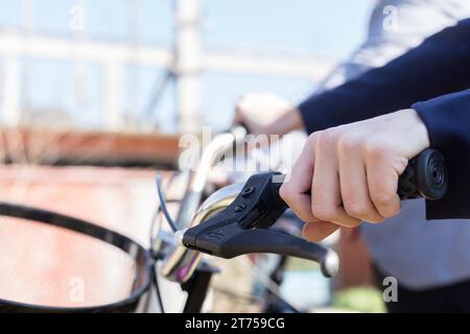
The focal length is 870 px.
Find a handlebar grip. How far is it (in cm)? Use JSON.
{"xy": [424, 176], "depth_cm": 56.0}
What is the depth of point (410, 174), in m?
0.57
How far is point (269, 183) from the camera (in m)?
0.68
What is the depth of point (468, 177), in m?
0.59
